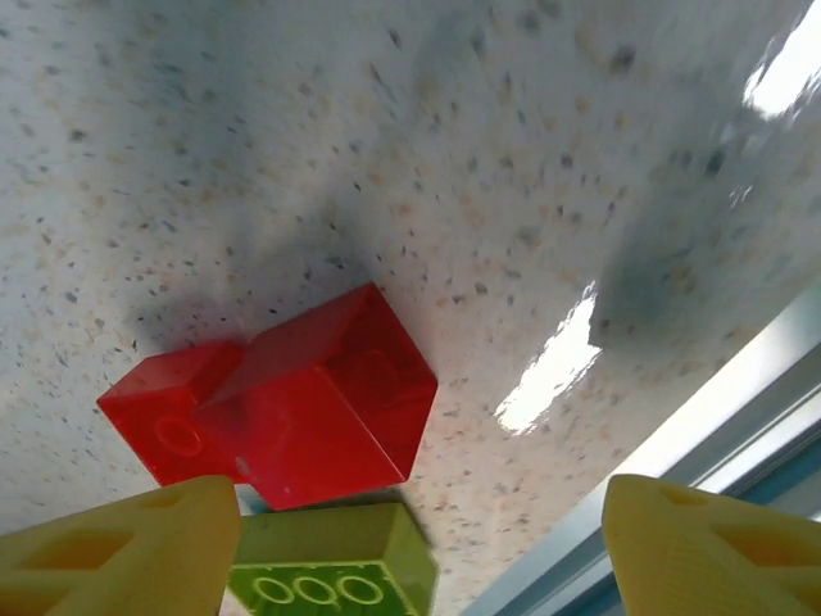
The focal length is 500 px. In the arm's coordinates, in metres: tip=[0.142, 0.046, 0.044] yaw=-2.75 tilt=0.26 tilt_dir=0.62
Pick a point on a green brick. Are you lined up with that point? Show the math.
Green brick: at (357, 561)
Spot straight below the gripper: (444, 418)
Error right in the image ≈ -0.021 m
Error up in the image ≈ -0.049 m
Image right, in the arm's axes = (cos(yaw), sin(yaw)) = (cos(-2.75), sin(-2.75)) = (-0.924, -0.382)
Image up, in the arm's axes = (-sin(yaw), cos(yaw)) = (0.382, -0.924)
Move = error right × image right + error up × image up = -0.021 × (-0.924, -0.382) + (-0.049) × (0.382, -0.924) = (0.001, 0.053) m
Target = tip + move = (0.142, 0.046) + (0.001, 0.053) = (0.143, 0.099) m
Length of the move = √(0.001² + 0.053²) = 0.053 m
Lined up (within 0.02 m)? 0.053 ≥ 0.02, so no
